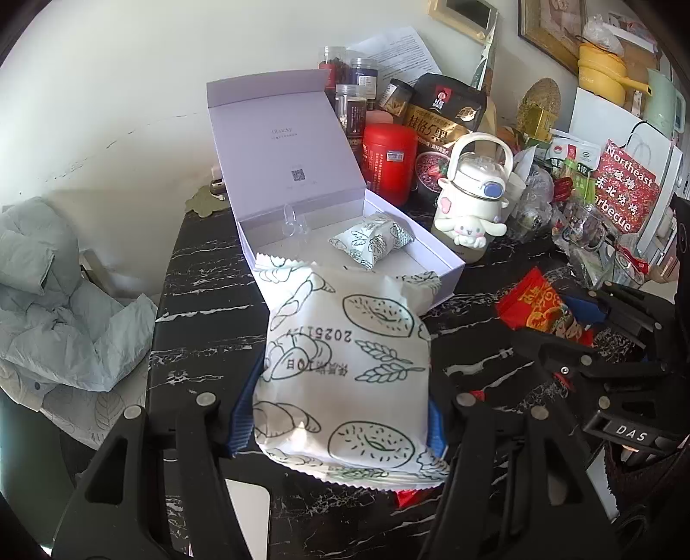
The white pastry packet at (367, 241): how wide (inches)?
About 2.2 in.

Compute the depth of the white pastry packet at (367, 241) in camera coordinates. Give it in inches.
About 13.6 in.

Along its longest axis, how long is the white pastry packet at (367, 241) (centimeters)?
About 8.0 cm.

